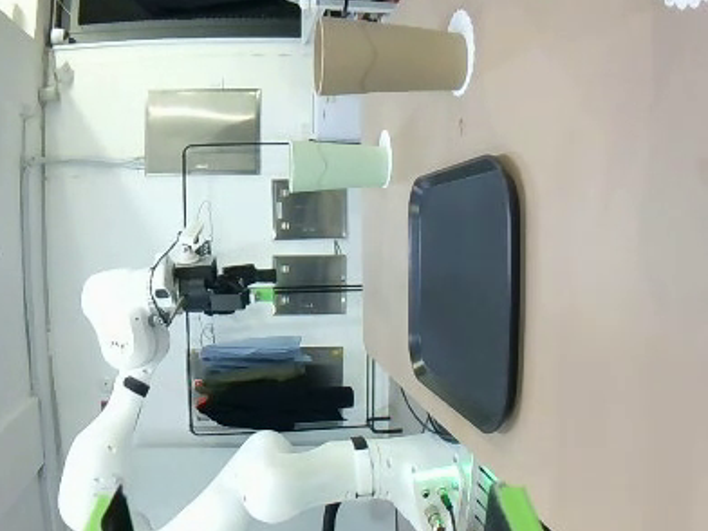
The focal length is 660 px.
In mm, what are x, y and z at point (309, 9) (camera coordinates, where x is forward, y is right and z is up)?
(3344, -218, 1377)

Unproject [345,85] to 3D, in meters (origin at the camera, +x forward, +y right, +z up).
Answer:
(0.666, -0.007, 0.187)

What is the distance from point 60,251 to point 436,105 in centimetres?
398.8

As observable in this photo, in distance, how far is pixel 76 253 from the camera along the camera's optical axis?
4203mm

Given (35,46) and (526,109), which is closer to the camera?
(526,109)

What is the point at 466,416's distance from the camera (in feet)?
2.178

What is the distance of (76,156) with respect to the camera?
421.4cm

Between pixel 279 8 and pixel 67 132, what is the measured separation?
170.3cm

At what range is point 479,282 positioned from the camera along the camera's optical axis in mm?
645

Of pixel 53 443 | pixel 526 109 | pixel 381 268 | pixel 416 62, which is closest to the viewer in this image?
pixel 526 109

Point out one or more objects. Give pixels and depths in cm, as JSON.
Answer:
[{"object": "table", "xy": [690, 324], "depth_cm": 33.3}]

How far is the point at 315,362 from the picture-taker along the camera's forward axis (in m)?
4.320

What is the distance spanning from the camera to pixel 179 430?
4284mm

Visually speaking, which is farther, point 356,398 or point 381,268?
point 356,398

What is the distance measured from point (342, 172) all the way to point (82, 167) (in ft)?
12.217

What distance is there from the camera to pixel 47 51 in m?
4.097

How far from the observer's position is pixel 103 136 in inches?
167.29

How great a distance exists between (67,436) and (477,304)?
13.927ft
